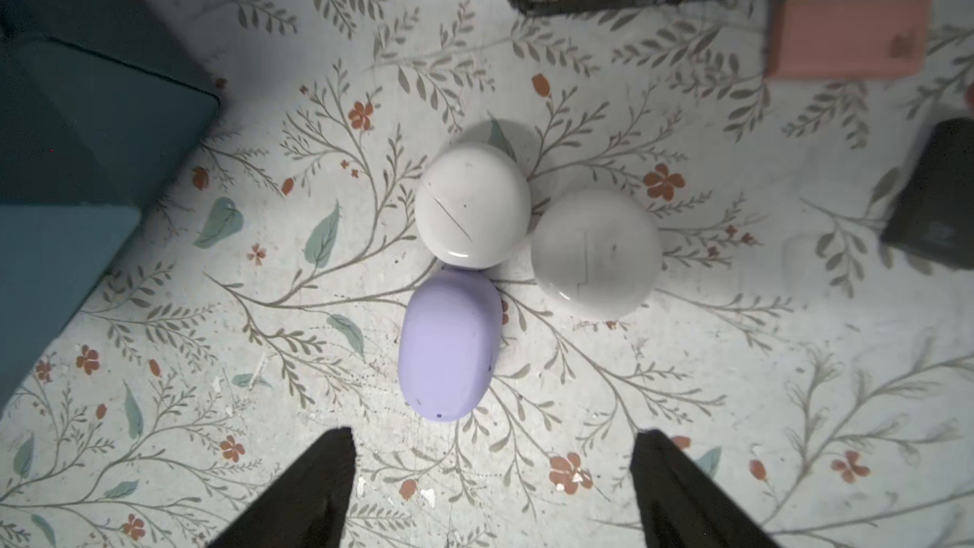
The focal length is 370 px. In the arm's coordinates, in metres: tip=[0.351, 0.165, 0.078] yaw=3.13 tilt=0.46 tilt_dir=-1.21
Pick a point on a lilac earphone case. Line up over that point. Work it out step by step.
Lilac earphone case: at (450, 344)
Spot straight below the gripper: (527, 353)
Offset right in the image ≈ -0.027 m
Offset up in the image ≈ 0.010 m
Image right, in the arm's axes = (cos(yaw), sin(yaw)) = (cos(3.13), sin(3.13)) = (-1.000, 0.012)
Image up, in the arm's axes = (-sin(yaw), cos(yaw)) = (-0.012, -1.000)
Move = offset right · image right + offset up · image up = -0.027 · (-1.000, 0.012) + 0.010 · (-0.012, -1.000) = (0.027, -0.010) m
Goal = tip + move = (0.351, 0.165) + (0.027, -0.010) = (0.378, 0.155) m
Distance to move = √(0.027² + (-0.010)²) = 0.029 m
Already lined up (within 0.02 m)? 0.029 ≥ 0.02, so no
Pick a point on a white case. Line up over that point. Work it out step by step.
White case: at (471, 205)
Spot straight below the gripper: (527, 353)
Offset right in the image ≈ -0.021 m
Offset up in the image ≈ 0.061 m
Image right, in the arm's axes = (cos(yaw), sin(yaw)) = (cos(3.13), sin(3.13)) = (-1.000, 0.012)
Image up, in the arm's axes = (-sin(yaw), cos(yaw)) = (-0.012, -1.000)
Move = offset right · image right + offset up · image up = -0.021 · (-1.000, 0.012) + 0.061 · (-0.012, -1.000) = (0.020, -0.061) m
Goal = tip + move = (0.351, 0.165) + (0.020, -0.061) = (0.371, 0.104) m
Distance to move = √(0.020² + (-0.061)²) = 0.064 m
Already lined up (within 0.02 m)? 0.064 ≥ 0.02, so no
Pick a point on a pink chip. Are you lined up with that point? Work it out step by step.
Pink chip: at (845, 34)
Spot straight below the gripper: (527, 353)
Offset right in the image ≈ 0.112 m
Offset up in the image ≈ 0.117 m
Image right, in the arm's axes = (cos(yaw), sin(yaw)) = (cos(3.13), sin(3.13)) = (-1.000, 0.012)
Image up, in the arm's axes = (-sin(yaw), cos(yaw)) = (-0.012, -1.000)
Move = offset right · image right + offset up · image up = 0.112 · (-1.000, 0.012) + 0.117 · (-0.012, -1.000) = (-0.113, -0.116) m
Goal = tip + move = (0.351, 0.165) + (-0.113, -0.116) = (0.238, 0.049) m
Distance to move = √((-0.113)² + (-0.116)²) = 0.162 m
Lined up (within 0.02 m)? 0.162 ≥ 0.02, so no
